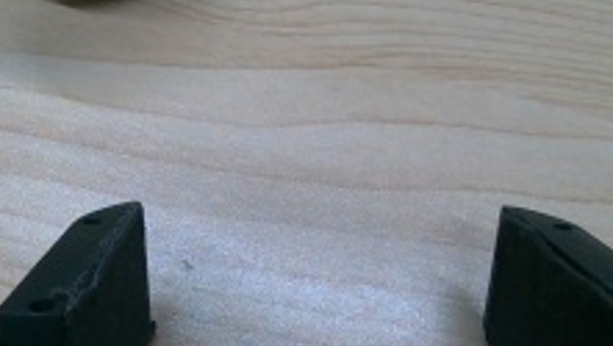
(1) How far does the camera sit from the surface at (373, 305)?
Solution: 10.8cm
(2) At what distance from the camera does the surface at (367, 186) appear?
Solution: 12.2cm
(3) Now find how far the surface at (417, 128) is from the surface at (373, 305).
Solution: 4.2cm
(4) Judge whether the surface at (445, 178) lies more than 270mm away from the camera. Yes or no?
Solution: no
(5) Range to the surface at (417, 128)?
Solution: 13.1cm
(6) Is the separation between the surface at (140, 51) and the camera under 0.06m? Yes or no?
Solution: no
